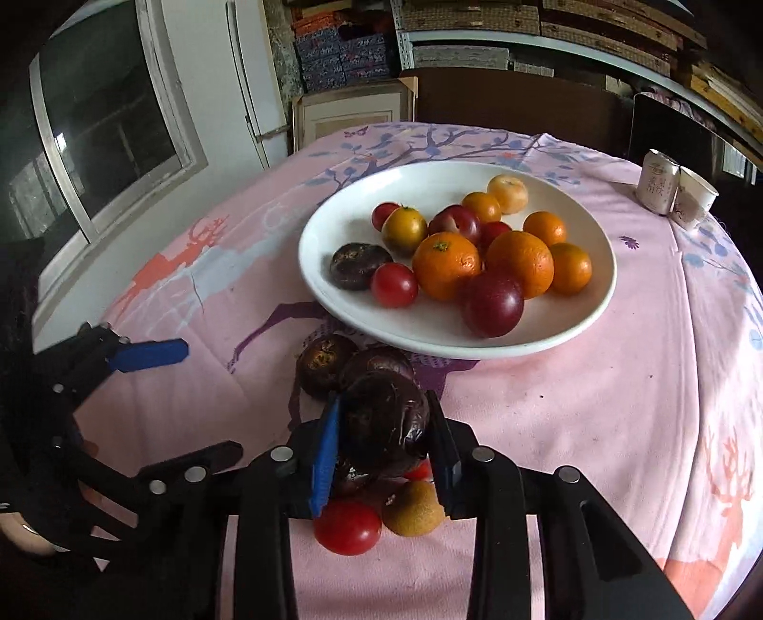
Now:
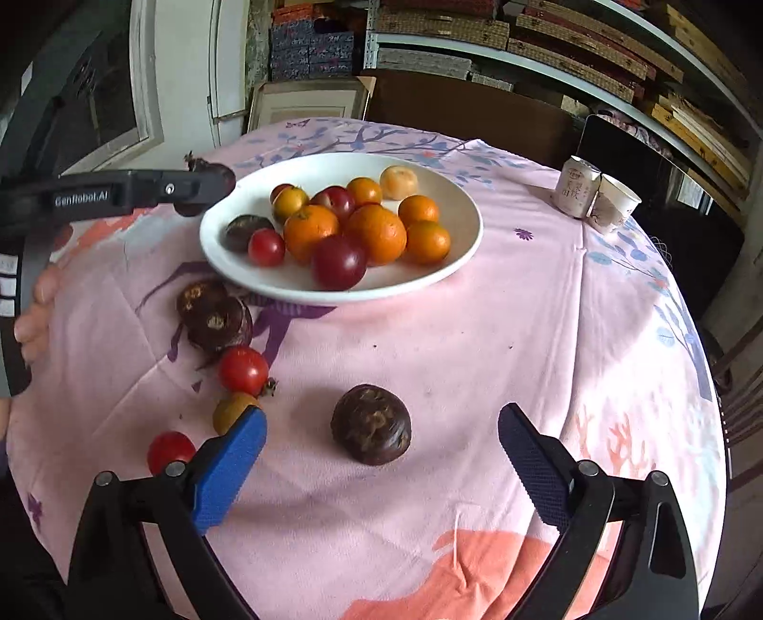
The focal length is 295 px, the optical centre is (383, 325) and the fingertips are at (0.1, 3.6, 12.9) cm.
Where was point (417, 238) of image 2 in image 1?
[560, 264]
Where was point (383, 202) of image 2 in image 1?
[504, 220]
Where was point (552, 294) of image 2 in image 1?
[670, 308]
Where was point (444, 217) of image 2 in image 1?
[572, 235]
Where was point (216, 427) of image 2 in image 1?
[400, 528]
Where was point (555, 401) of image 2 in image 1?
[690, 427]
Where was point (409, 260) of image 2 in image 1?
[553, 290]
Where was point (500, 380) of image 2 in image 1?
[649, 414]
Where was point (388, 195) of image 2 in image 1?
[502, 210]
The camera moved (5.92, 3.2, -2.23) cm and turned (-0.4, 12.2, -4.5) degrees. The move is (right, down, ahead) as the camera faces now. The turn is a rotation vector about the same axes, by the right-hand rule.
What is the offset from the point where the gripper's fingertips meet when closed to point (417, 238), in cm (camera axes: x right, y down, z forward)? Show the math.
Match in image 1: (560, 264)
Lens distortion: too large to triangulate
Depth by eye ≈ 20.9 cm
Right of the camera ≈ 2.5 cm
Down from the camera ≈ -6.4 cm
Offset = (right, down, depth) - fingertips = (2.5, -6.4, 20.9) - (0.1, 3.6, 12.9) = (2.4, -10.0, 8.0) cm
Between the fingers? no
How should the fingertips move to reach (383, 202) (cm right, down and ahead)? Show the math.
Match in image 1: (504, 220)
Lens distortion: too large to triangulate
Depth by eye ≈ 29.5 cm
Right of the camera ≈ -0.1 cm
Down from the camera ≈ -13.1 cm
Offset = (right, down, depth) - fingertips = (-0.1, -13.1, 29.5) - (0.1, 3.6, 12.9) = (-0.2, -16.7, 16.6) cm
Between the fingers? no
